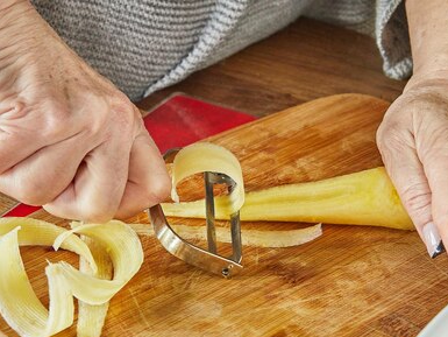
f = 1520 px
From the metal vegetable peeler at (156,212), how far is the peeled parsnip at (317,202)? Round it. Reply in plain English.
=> Measured point to point, the metal vegetable peeler at (156,212) and the peeled parsnip at (317,202) are 8 centimeters apart.
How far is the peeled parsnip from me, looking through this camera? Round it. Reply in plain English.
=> The photo places the peeled parsnip at a depth of 71 centimeters.
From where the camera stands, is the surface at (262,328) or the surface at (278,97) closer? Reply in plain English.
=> For the surface at (262,328) versus the surface at (278,97), closer to the camera is the surface at (262,328).
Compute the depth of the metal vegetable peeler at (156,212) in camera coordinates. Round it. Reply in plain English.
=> From the lens, the metal vegetable peeler at (156,212) is about 68 centimeters away.
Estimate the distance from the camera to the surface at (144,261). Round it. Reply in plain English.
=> From the lens, the surface at (144,261) is about 68 centimeters away.
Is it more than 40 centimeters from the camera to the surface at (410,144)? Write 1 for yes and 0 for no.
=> 1
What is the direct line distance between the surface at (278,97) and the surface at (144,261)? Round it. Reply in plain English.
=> Straight-line distance, the surface at (278,97) to the surface at (144,261): 19 centimeters.
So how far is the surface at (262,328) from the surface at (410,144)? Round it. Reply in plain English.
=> From the surface at (262,328) to the surface at (410,144) it is 13 centimeters.
